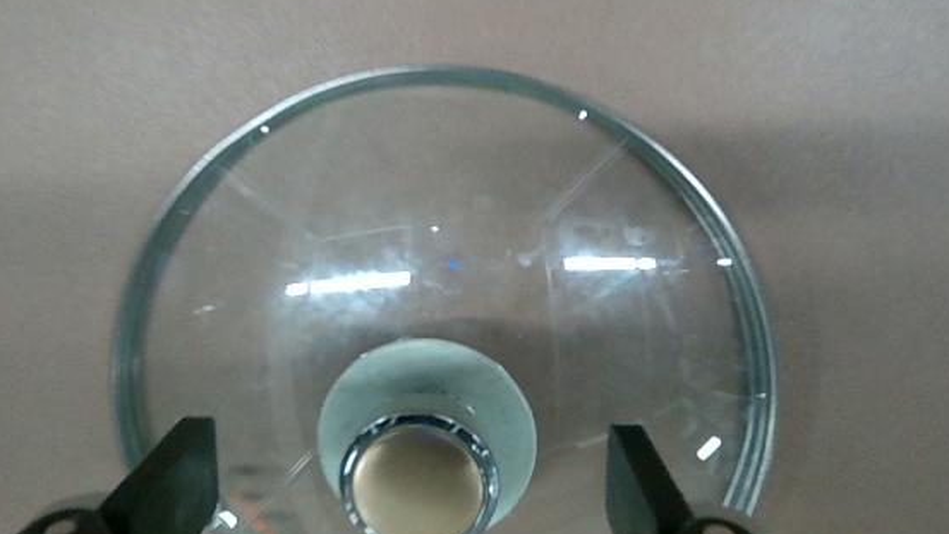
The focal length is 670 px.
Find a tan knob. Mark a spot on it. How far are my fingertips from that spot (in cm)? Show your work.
Where the fingertips would meet: pixel (413, 459), depth ≈ 16.4 cm
Tan knob: pixel (421, 483), depth ≈ 18.1 cm
Forward = object depth − fingertip depth = 18.1 − 16.4 = 1.7 cm
Right of the fingertips ≈ 0.1 cm
Down from the fingertips ≈ 1.3 cm
Straight-line distance = √(forward² + right² + down²) = √(1.7² + 0.1² + 1.3²) = 2.1 cm
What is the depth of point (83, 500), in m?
0.256
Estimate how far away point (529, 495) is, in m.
0.255
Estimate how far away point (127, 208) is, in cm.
24.7
